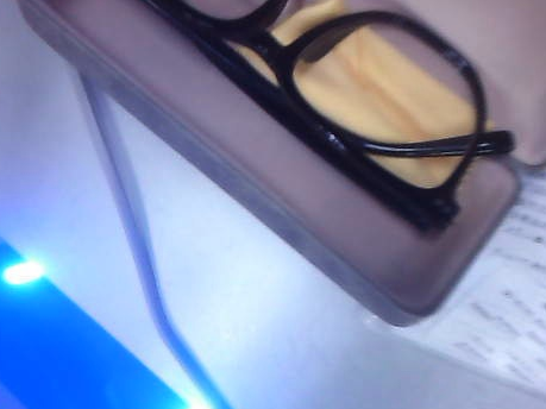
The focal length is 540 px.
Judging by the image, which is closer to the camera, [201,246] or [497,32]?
[497,32]

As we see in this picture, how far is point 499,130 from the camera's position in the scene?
6.36 inches

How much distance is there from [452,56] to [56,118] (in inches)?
6.53

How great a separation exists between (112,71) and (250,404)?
14.8cm

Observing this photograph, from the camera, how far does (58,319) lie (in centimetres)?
25.4

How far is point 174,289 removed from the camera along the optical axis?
0.239 meters

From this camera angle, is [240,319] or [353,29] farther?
[240,319]

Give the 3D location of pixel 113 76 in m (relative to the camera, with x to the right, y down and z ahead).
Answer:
(-0.052, -0.042, 0.183)

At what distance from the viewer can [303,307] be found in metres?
0.219

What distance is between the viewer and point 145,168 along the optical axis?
0.232 m

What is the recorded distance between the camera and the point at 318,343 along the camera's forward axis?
220 millimetres

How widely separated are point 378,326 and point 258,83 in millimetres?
107

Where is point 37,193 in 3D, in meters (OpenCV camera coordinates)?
(-0.105, -0.005, 0.253)

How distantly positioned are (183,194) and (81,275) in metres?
0.068

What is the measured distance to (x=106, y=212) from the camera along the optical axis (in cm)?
24.3

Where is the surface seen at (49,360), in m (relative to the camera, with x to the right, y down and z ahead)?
(-0.095, 0.067, 0.237)

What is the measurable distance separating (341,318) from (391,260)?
6.6 cm

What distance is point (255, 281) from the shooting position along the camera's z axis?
0.224m

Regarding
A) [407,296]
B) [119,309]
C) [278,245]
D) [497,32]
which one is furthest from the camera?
[119,309]

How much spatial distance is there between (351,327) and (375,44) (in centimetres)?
10.8

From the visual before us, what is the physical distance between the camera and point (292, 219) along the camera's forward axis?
15.7cm

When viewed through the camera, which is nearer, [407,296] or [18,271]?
[407,296]

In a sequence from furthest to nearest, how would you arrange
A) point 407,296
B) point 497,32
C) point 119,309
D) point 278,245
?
point 119,309, point 278,245, point 497,32, point 407,296
